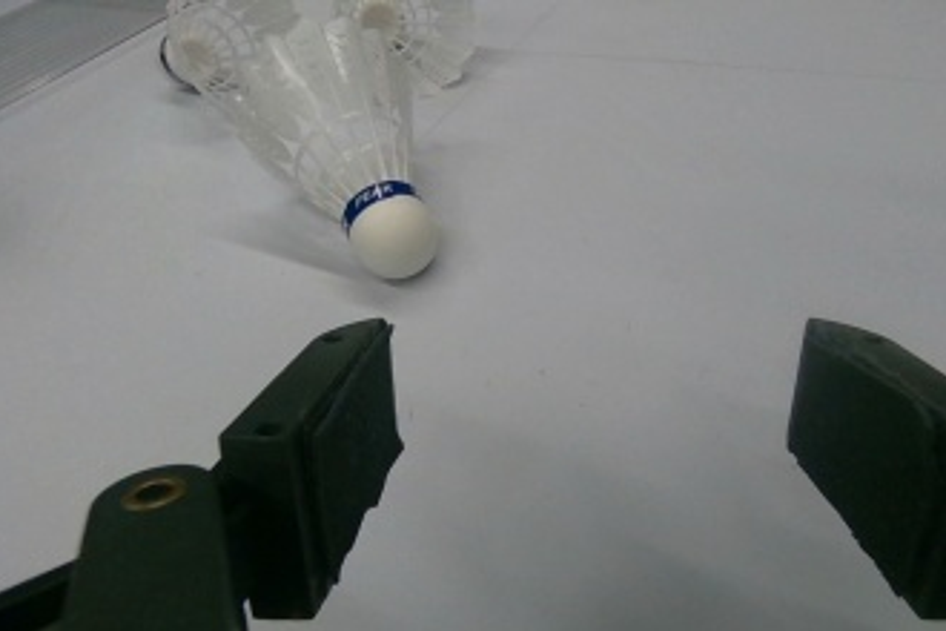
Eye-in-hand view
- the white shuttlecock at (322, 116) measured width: 2.7 inches.
